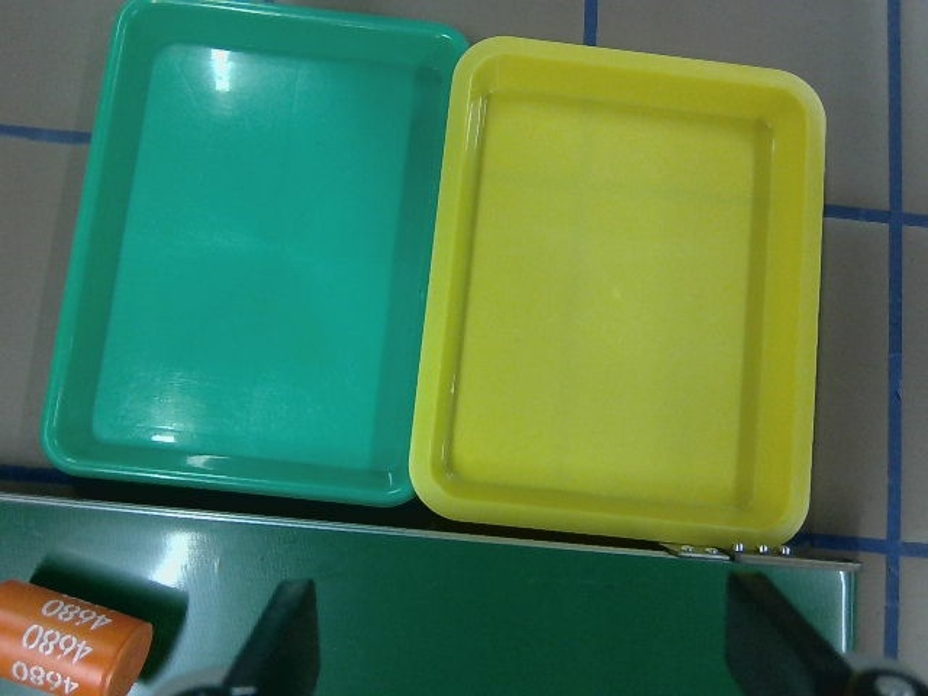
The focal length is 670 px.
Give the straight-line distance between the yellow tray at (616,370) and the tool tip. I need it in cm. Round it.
~33 cm
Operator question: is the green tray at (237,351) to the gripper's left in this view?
yes
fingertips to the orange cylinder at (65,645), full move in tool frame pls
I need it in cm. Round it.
left 22 cm / down 12 cm / forward 18 cm
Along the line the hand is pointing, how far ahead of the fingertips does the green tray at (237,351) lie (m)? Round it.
~0.31 m
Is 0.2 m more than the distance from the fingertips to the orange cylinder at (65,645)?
no
